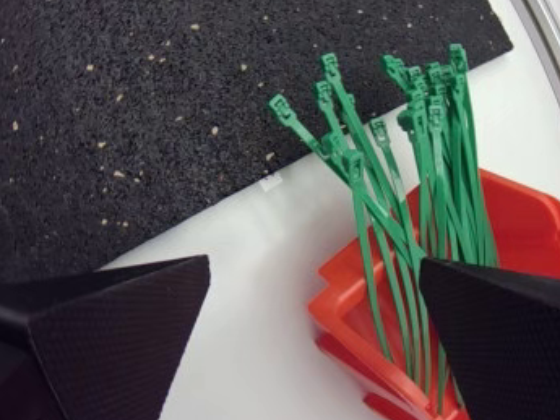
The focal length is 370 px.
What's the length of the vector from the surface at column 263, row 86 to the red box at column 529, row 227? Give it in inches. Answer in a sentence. The distance of the surface at column 263, row 86 from the red box at column 529, row 227 is about 7.7 inches.
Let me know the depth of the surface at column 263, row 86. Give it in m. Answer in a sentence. From the viewpoint of this photo, the surface at column 263, row 86 is 0.231 metres away.
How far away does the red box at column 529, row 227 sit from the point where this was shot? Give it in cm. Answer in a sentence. The z-distance from the camera to the red box at column 529, row 227 is 19.2 centimetres.
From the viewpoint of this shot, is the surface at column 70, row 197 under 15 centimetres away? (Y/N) N.
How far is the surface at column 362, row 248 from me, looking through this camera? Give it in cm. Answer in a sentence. The z-distance from the camera to the surface at column 362, row 248 is 17.4 centimetres.
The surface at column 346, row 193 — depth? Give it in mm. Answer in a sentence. The surface at column 346, row 193 has a depth from the camera of 259 millimetres.
